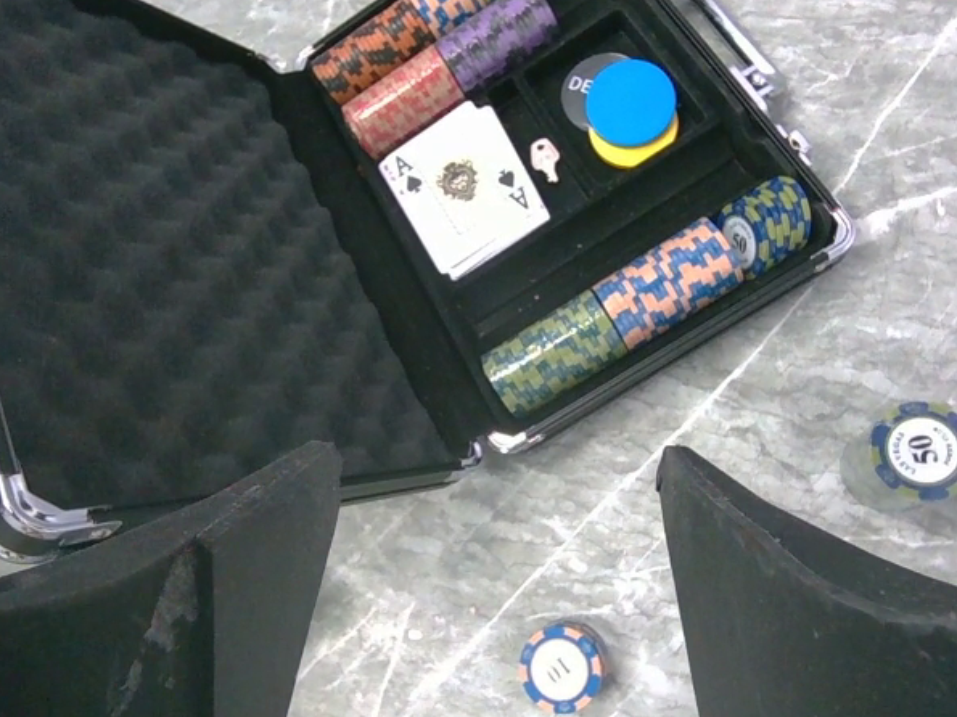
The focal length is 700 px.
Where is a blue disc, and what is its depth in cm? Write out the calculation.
Position in the image: (631, 100)
Edges: (586, 103), (676, 103)
Size in the image = 676 − 586 = 90 px
True size ≈ 5.0 cm
Distance from the camera = focal length × true size ÷ size in the image = 700 × 5.0 ÷ 90 = 38.9 cm
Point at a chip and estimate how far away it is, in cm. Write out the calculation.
Position in the image: (563, 651)
Edges: (562, 622), (562, 712)
Size in the image = 712 − 622 = 90 px
True size ≈ 4.1 cm
Distance from the camera = focal length × true size ÷ size in the image = 700 × 4.1 ÷ 90 = 31.9 cm
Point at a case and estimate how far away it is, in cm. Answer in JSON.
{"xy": [200, 309], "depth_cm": 29.1}
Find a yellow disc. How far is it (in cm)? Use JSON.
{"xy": [626, 158], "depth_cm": 39.5}
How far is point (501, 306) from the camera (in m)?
0.400
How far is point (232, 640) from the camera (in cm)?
9.7
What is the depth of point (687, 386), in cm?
37.3
